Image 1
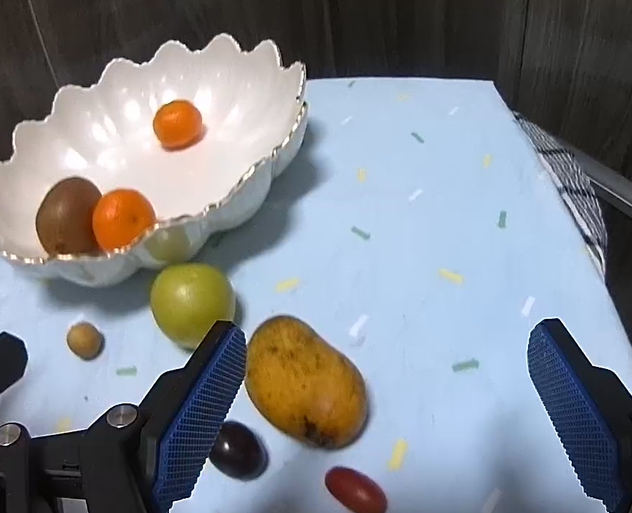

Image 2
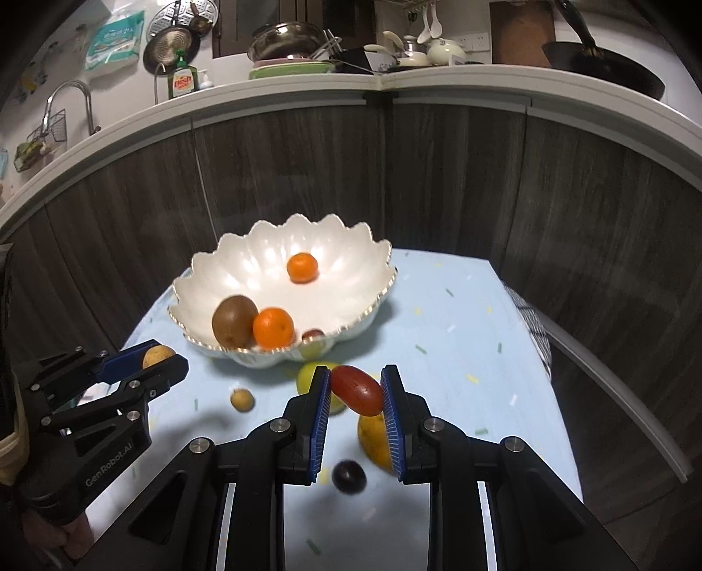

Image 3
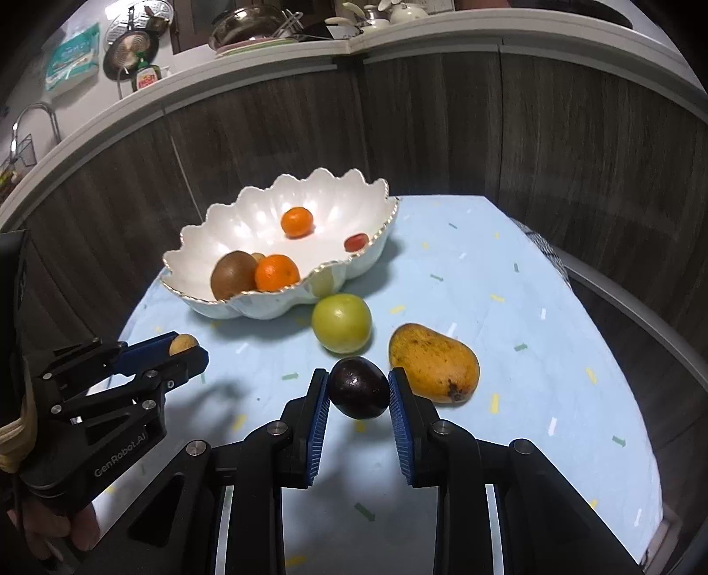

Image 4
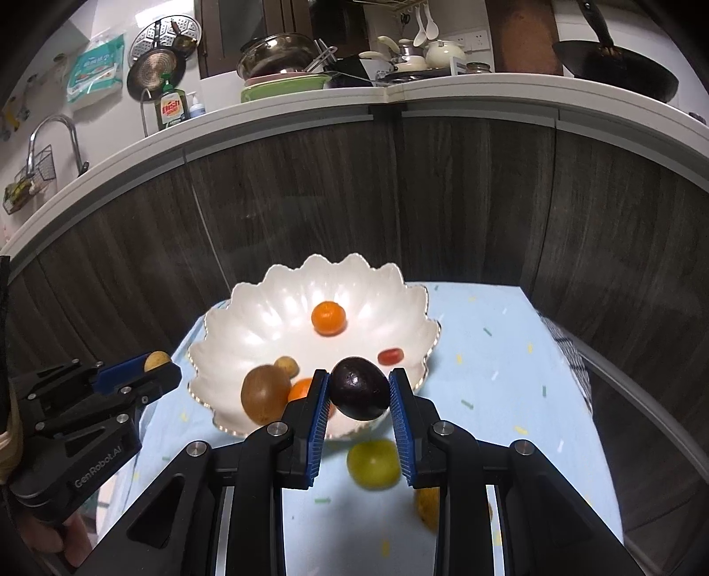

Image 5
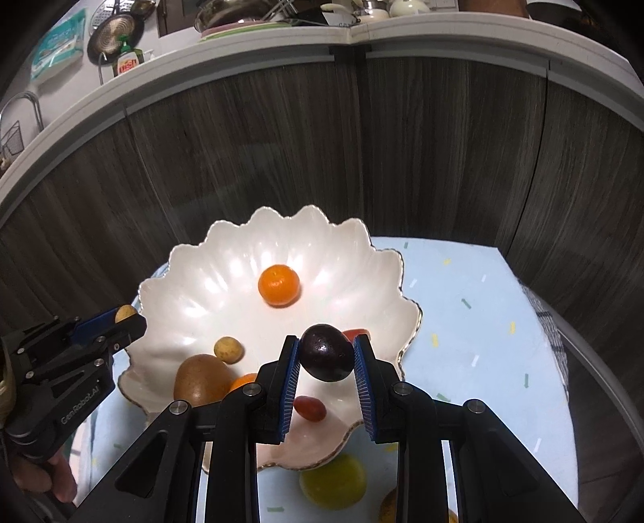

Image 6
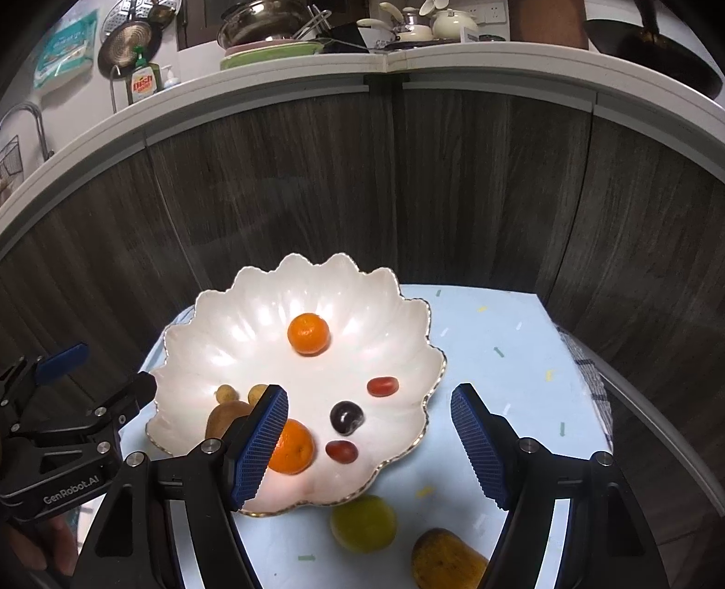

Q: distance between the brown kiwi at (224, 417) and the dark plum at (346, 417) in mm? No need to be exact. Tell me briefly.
Somewhere around 101 mm.

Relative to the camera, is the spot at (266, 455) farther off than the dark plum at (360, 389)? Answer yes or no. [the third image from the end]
no

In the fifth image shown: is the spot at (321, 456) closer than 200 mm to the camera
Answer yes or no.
yes

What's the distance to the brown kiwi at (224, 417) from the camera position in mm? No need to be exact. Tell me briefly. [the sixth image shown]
About 190 mm from the camera.

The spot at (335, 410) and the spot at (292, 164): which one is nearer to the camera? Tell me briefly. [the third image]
The spot at (335, 410) is nearer.

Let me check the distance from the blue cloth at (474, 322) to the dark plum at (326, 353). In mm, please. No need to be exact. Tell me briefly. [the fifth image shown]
About 201 mm apart.

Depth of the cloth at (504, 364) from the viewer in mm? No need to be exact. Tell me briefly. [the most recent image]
Estimated at 273 mm.

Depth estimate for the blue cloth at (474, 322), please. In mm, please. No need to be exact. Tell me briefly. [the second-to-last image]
The blue cloth at (474, 322) sits about 228 mm away.

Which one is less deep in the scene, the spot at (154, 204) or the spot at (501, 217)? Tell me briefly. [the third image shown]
I'd say the spot at (501, 217).

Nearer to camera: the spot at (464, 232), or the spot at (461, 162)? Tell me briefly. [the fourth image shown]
That would be the spot at (461, 162).

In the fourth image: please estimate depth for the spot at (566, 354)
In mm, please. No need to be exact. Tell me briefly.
The camera is 276 mm from the spot at (566, 354).

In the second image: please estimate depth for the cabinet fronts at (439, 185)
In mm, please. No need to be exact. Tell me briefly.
Looks like 497 mm.

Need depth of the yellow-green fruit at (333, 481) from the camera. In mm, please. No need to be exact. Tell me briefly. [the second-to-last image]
119 mm or so.

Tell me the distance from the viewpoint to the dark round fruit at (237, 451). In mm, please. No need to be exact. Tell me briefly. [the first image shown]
Estimated at 184 mm.

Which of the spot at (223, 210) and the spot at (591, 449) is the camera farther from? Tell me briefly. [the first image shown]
The spot at (223, 210), I'd say.

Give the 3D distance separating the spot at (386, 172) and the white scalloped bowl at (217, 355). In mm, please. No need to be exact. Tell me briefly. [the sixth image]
My estimate is 468 mm.

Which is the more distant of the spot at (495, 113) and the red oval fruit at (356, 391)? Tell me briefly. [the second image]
I think the spot at (495, 113).

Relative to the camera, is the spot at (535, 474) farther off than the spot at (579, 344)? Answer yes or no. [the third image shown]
no

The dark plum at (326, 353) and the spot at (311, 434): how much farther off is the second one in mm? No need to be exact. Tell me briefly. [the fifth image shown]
That's about 53 mm.

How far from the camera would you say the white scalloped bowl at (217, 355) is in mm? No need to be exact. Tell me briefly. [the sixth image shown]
I'd say 296 mm.

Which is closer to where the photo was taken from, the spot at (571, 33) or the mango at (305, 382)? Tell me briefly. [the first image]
The closer one is the mango at (305, 382).

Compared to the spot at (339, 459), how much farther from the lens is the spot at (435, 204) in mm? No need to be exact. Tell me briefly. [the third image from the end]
302 mm farther.

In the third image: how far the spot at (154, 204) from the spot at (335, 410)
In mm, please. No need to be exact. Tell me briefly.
roughly 530 mm

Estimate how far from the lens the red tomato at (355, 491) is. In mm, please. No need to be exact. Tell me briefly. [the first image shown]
Estimated at 169 mm.

